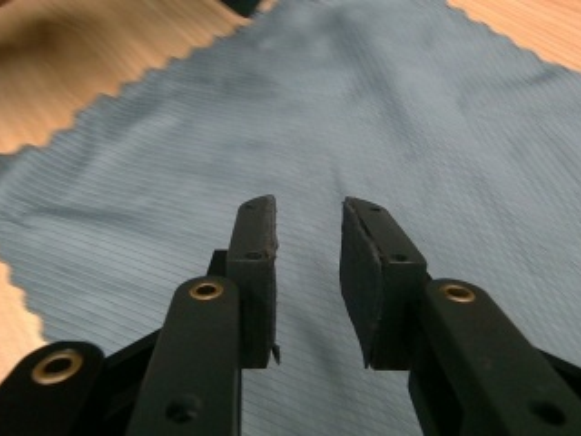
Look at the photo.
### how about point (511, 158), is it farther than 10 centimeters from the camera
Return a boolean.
True

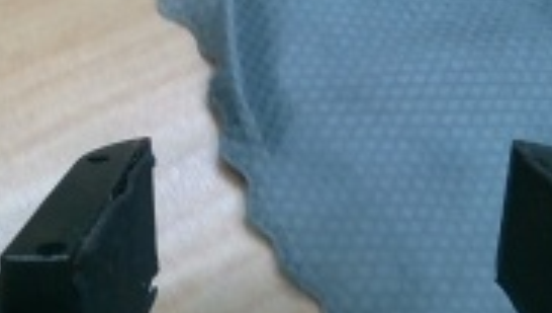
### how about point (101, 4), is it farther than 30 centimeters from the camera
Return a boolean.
False

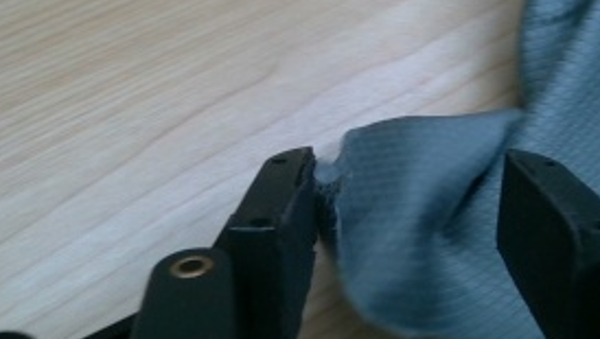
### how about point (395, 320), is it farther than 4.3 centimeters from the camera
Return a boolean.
True

